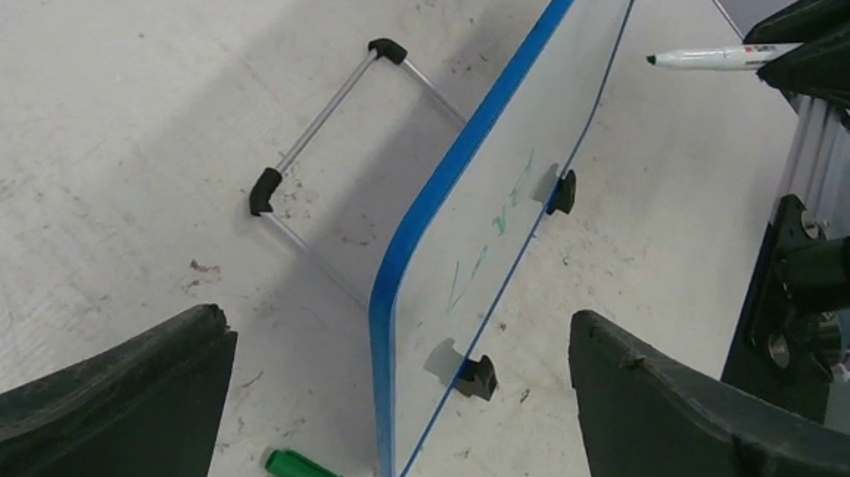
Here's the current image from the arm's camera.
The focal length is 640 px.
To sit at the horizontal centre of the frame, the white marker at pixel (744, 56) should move left.
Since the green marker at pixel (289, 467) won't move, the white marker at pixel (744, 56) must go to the left in the image to meet it.
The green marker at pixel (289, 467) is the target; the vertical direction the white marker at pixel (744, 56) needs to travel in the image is down.
